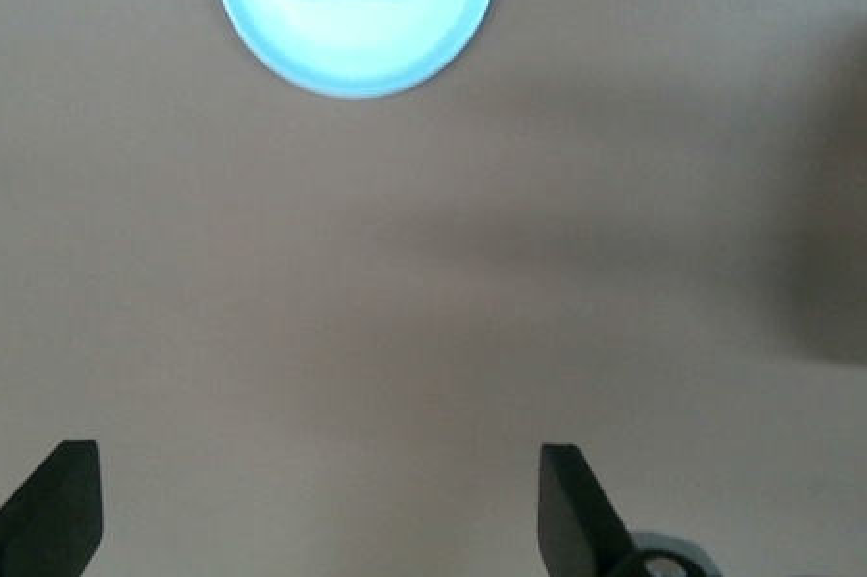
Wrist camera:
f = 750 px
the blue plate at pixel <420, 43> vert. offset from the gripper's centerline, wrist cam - 140 millimeters up
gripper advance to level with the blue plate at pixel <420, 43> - 357 millimeters
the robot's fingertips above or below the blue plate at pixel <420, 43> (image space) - below
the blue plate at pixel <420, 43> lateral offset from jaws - 45 millimeters right
